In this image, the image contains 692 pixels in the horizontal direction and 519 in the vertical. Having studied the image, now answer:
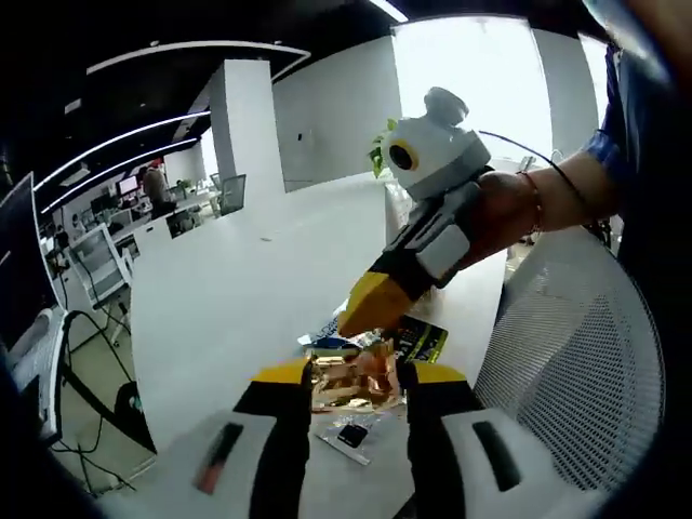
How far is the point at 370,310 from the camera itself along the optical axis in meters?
0.132

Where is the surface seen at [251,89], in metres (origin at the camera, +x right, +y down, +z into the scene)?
(-1.349, -2.330, 2.259)

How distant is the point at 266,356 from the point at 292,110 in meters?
4.021

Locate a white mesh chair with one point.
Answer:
[584,346]

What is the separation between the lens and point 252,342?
28.7 cm

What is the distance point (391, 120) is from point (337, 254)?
1.055 meters

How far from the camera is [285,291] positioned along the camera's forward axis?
394mm

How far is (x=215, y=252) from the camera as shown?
1.973ft

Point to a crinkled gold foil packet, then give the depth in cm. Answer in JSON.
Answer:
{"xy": [351, 382], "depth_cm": 10.6}

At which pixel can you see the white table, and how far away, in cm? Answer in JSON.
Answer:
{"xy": [239, 281], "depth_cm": 43.9}

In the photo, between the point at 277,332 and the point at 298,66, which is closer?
the point at 277,332

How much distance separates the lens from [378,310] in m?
0.132

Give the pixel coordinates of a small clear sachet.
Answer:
(351, 436)

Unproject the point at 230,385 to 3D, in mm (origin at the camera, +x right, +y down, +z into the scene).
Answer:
(-145, 153, 220)

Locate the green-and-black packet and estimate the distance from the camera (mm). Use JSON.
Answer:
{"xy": [420, 341], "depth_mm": 259}

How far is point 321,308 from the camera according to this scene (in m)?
0.343

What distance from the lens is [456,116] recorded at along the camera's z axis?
129 mm

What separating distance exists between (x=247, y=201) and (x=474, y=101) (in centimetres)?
300.3

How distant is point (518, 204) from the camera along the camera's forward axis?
0.456 ft

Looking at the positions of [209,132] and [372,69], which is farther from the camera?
[209,132]

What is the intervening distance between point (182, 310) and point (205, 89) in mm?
4703

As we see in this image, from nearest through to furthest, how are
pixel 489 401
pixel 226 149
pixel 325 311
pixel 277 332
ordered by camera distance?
1. pixel 489 401
2. pixel 277 332
3. pixel 325 311
4. pixel 226 149
